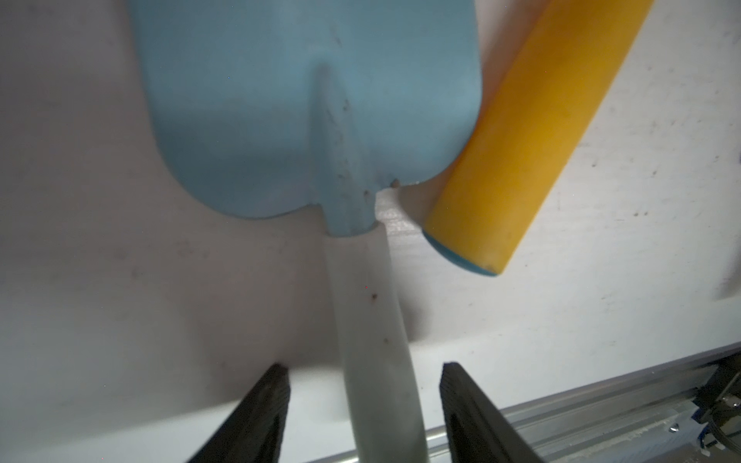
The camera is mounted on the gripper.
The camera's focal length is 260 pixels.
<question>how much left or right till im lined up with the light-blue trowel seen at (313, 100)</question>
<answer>0.5 in left, roughly.</answer>
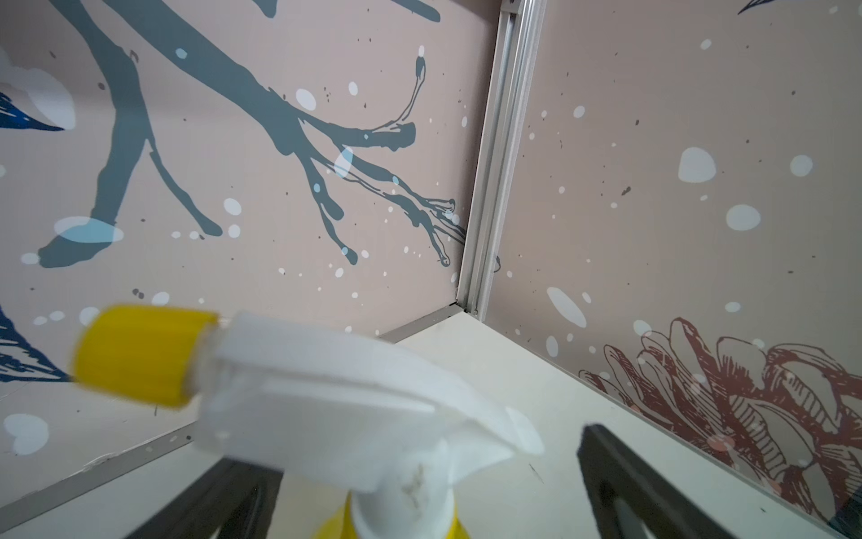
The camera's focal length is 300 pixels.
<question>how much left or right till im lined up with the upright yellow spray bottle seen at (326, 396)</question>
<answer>0.7 in left, roughly.</answer>
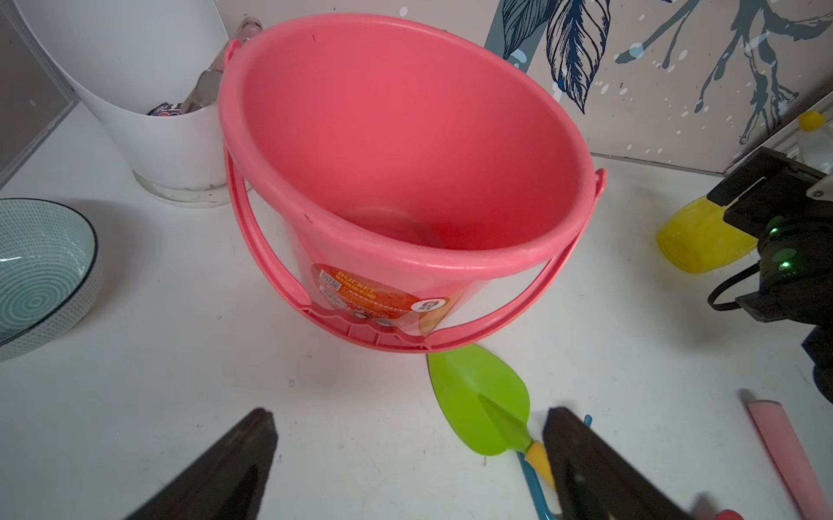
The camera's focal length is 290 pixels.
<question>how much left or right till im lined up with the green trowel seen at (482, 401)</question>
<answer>2.5 in right, roughly.</answer>
